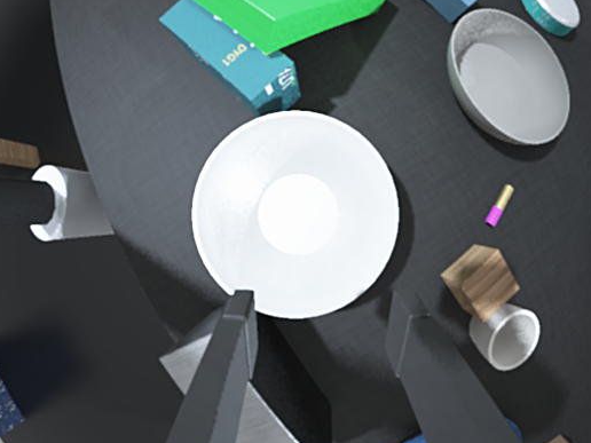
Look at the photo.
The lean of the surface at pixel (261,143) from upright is 34 degrees.
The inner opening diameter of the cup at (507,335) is 0.05 m.
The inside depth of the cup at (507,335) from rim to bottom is 0.05 m.
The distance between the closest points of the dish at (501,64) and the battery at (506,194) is 0.04 m.
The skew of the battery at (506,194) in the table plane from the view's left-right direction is 55 degrees.
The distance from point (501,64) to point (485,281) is 0.23 m.
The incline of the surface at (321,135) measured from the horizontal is 59 degrees.
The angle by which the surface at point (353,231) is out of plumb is 49 degrees.
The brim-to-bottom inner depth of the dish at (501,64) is 0.04 m.
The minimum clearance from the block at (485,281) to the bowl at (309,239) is 0.07 m.
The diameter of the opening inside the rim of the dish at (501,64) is 0.14 m.
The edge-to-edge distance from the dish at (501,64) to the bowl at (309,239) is 0.10 m.
